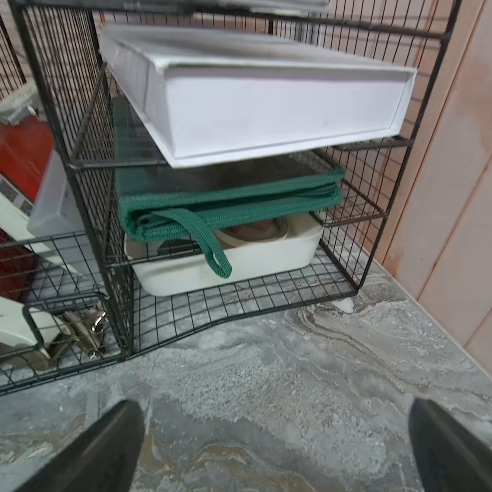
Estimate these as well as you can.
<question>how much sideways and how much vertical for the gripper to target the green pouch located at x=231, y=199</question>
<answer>left: 3.8 centimeters, up: 2.3 centimeters</answer>
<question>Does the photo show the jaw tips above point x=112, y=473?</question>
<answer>yes</answer>
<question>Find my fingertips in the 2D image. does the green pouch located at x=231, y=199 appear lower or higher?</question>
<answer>higher</answer>
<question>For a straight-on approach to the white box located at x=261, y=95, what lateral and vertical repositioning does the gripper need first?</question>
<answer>left: 1.1 centimeters, up: 8.7 centimeters</answer>
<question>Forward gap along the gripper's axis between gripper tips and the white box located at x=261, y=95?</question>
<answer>10.7 centimeters</answer>
